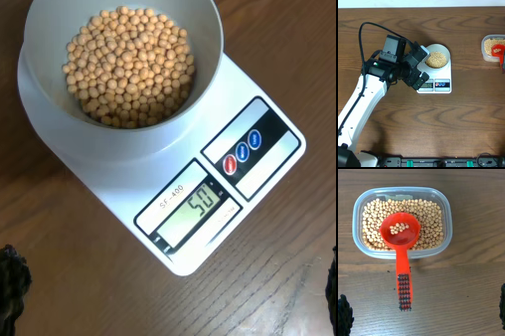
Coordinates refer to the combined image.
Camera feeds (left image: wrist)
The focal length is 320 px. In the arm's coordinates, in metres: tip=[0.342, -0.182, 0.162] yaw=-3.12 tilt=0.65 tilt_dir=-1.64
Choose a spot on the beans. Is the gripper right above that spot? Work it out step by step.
Beans: pixel (128, 66)
Spot straight below the gripper: (164, 239)
Offset right in the picture ~ -0.027 m
Offset up in the picture ~ 0.118 m
Picture right, in the arm's axes = (cos(yaw), sin(yaw)) = (cos(-3.12), sin(-3.12)) = (-1.000, -0.022)
Picture up, in the arm's axes = (-sin(yaw), cos(yaw)) = (0.022, -1.000)
Move = offset right * picture right + offset up * picture up = -0.027 * (-1.000, -0.022) + 0.118 * (0.022, -1.000) = (0.030, -0.117) m
New position = tip + move = (0.342, -0.182) + (0.030, -0.117) = (0.372, -0.299) m
Distance to move = sqrt(0.030**2 + (-0.117)**2) = 0.121 m
Lined up (within 0.02 m)? 0.121 >= 0.02, so no
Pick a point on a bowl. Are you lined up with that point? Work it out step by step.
Bowl: pixel (44, 28)
Spot straight below the gripper: (164, 239)
Offset right in the picture ~ -0.079 m
Offset up in the picture ~ 0.132 m
Picture right, in the arm's axes = (cos(yaw), sin(yaw)) = (cos(-3.12), sin(-3.12)) = (-1.000, -0.022)
Picture up, in the arm's axes = (-sin(yaw), cos(yaw)) = (0.022, -1.000)
Move = offset right * picture right + offset up * picture up = -0.079 * (-1.000, -0.022) + 0.132 * (0.022, -1.000) = (0.082, -0.130) m
New position = tip + move = (0.342, -0.182) + (0.082, -0.130) = (0.424, -0.312) m
Distance to move = sqrt(0.082**2 + (-0.130)**2) = 0.154 m
Lined up (within 0.02 m)? 0.154 >= 0.02, so no
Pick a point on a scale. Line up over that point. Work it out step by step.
Scale: pixel (277, 141)
Spot straight below the gripper: (164, 239)
Offset right in the picture ~ 0.091 m
Offset up in the picture ~ 0.078 m
Picture right, in the arm's axes = (cos(yaw), sin(yaw)) = (cos(-3.12), sin(-3.12)) = (-1.000, -0.022)
Picture up, in the arm's axes = (-sin(yaw), cos(yaw)) = (0.022, -1.000)
Move = offset right * picture right + offset up * picture up = 0.091 * (-1.000, -0.022) + 0.078 * (0.022, -1.000) = (-0.089, -0.080) m
New position = tip + move = (0.342, -0.182) + (-0.089, -0.080) = (0.253, -0.262) m
Distance to move = sqrt((-0.089)**2 + (-0.080)**2) = 0.120 m
Lined up already (within 0.02 m)? 0.120 >= 0.02, so no
